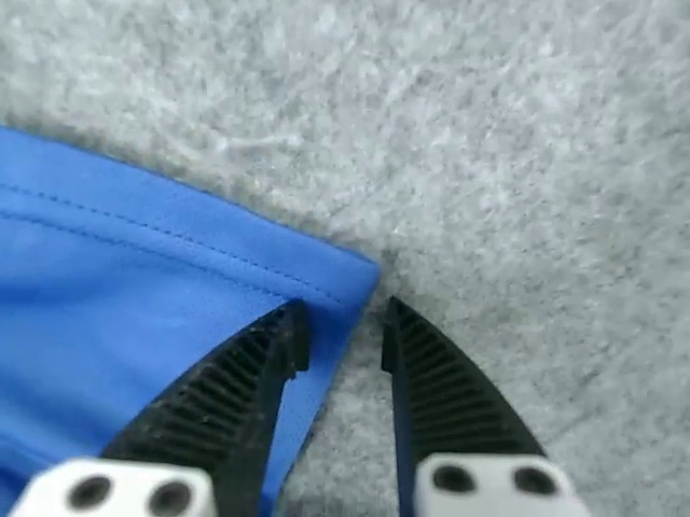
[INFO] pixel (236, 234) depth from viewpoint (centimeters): 12.1
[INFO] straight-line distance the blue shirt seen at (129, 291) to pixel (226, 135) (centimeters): 5.1
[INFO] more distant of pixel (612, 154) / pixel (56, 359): pixel (56, 359)
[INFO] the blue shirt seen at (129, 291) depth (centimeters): 13.0
